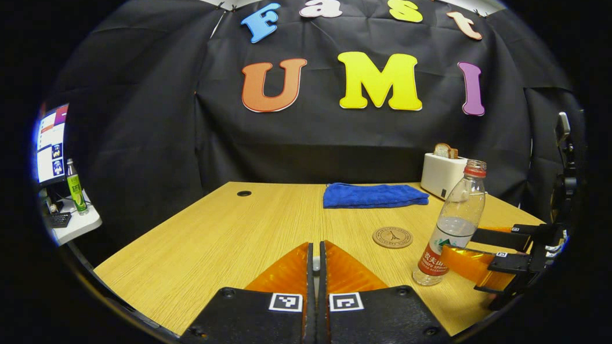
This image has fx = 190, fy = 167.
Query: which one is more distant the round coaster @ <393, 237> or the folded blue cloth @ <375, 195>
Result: folded blue cloth
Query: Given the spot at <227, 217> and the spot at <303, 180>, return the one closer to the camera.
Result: spot at <227, 217>
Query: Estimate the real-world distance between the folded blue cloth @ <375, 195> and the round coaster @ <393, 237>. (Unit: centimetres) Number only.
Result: 21.9
